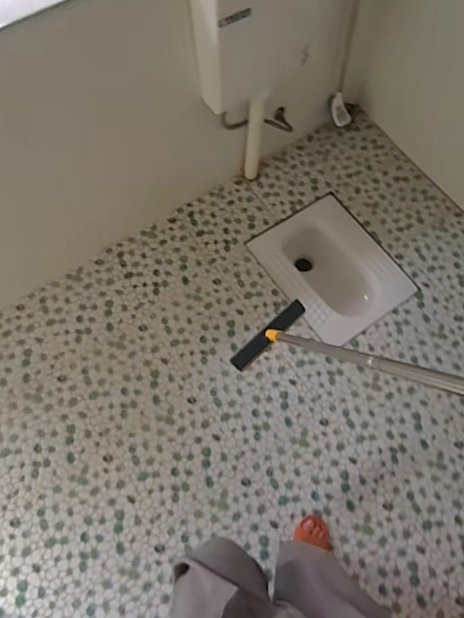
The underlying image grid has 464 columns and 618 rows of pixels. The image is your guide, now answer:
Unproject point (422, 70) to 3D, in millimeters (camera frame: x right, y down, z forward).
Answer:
(756, -943, 1681)

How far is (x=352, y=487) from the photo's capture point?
127.7 centimetres

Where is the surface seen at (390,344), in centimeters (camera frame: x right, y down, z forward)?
(54.8, 12.5, 144.3)

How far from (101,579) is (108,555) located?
0.062 meters

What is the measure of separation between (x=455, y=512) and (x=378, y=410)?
369mm

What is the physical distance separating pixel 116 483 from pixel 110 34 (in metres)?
1.385

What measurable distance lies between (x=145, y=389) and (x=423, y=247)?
113.0 cm

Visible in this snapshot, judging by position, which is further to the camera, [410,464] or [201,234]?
[201,234]

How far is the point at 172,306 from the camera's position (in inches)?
60.04

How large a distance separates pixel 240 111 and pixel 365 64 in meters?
0.781

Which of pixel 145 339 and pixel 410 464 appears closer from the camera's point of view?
pixel 410 464

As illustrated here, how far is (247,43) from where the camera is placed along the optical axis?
3.534 ft

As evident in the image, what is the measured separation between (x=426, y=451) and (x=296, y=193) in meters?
1.043

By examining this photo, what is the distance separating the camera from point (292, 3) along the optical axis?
1064 mm

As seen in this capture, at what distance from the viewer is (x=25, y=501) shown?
1.302m

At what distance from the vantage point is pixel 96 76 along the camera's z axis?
1.462 m

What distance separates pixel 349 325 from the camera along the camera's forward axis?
58.39 inches

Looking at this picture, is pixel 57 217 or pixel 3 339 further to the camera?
pixel 57 217

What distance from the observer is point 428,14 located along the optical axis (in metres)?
1.529

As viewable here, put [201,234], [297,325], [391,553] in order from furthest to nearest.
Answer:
[201,234] → [297,325] → [391,553]

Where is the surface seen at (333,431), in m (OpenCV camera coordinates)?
(0.325, 0.393, 1.341)

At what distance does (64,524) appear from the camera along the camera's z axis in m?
1.273

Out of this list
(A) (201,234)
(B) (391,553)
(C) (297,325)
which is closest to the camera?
(B) (391,553)
